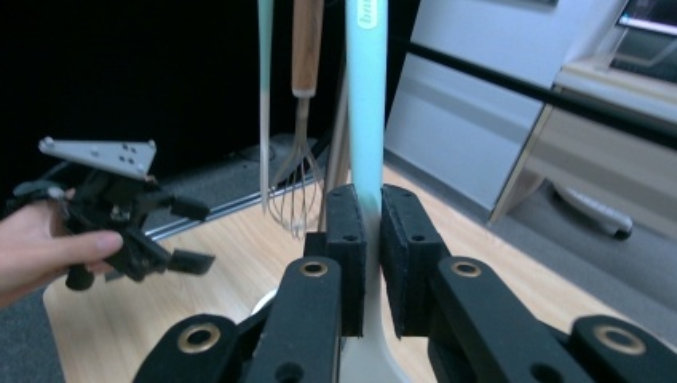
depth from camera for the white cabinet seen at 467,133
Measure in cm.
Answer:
The white cabinet seen at 467,133 sits about 156.2 cm away.
